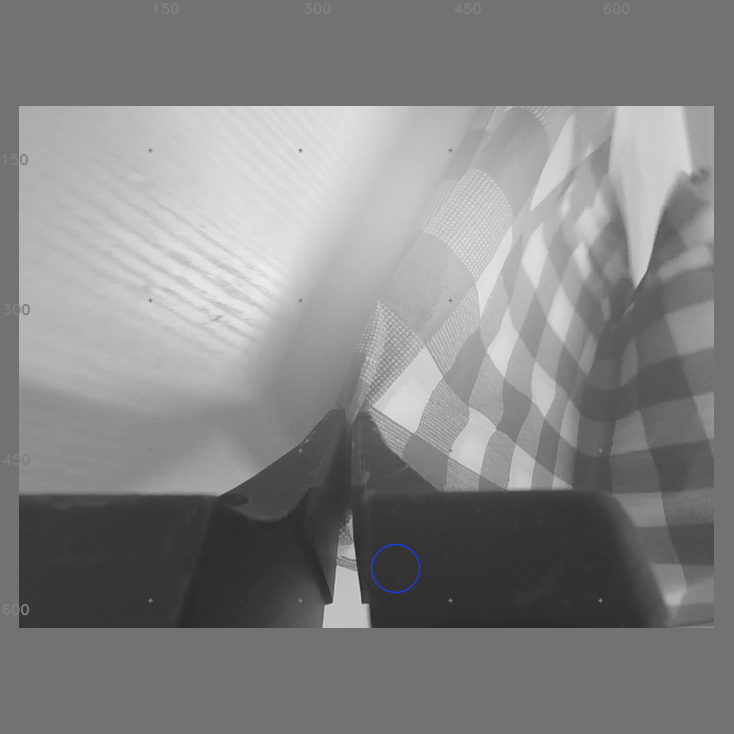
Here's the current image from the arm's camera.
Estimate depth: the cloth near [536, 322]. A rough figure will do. roughly 247 mm
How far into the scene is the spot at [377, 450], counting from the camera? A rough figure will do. roughly 105 mm
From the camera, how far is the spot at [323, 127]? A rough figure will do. roughly 158 mm
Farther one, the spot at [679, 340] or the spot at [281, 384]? the spot at [679, 340]
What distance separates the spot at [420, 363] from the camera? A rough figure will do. roughly 178 mm
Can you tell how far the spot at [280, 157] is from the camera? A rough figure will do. roughly 149 mm
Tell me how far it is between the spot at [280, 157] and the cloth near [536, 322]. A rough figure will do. roughly 167 mm
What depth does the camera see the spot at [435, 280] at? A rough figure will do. roughly 158 mm
